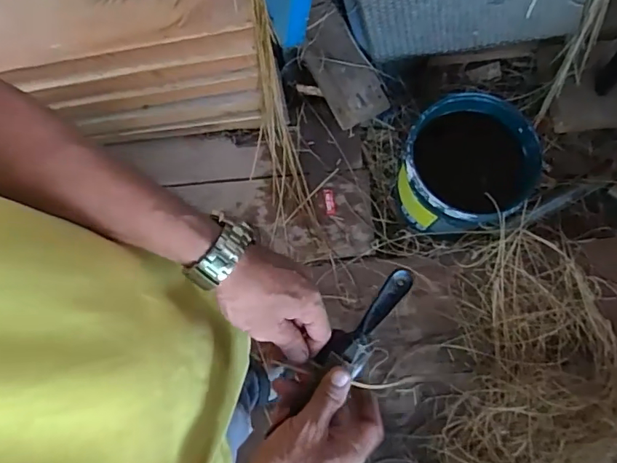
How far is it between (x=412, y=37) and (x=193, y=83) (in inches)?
21.34

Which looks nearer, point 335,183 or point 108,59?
point 108,59

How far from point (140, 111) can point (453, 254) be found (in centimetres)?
88.5

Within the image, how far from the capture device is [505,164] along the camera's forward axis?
111.5cm

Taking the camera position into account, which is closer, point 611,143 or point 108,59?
point 108,59

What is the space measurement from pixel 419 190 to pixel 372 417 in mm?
733

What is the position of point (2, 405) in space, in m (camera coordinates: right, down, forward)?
(-0.131, 0.075, 0.218)

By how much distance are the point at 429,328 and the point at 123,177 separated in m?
1.024

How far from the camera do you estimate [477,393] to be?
117.2 cm

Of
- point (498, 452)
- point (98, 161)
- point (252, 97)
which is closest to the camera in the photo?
point (98, 161)

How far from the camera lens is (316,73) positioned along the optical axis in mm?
1365

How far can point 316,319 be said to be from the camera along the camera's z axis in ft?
1.409

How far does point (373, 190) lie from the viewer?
1.397m

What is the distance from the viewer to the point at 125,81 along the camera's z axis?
1.217m

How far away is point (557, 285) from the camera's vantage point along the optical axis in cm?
118.0

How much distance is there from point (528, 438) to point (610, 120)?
84.3 centimetres

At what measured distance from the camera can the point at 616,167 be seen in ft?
4.607

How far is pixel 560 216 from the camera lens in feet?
4.493

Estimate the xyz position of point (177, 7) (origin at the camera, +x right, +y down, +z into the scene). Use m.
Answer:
(-0.295, -0.503, 1.130)

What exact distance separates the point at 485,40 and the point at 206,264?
3.484 ft

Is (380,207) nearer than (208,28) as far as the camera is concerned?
No

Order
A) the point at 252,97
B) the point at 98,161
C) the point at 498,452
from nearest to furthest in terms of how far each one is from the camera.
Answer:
the point at 98,161 → the point at 498,452 → the point at 252,97

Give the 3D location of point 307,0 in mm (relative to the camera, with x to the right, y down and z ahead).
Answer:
(-2, -457, 988)
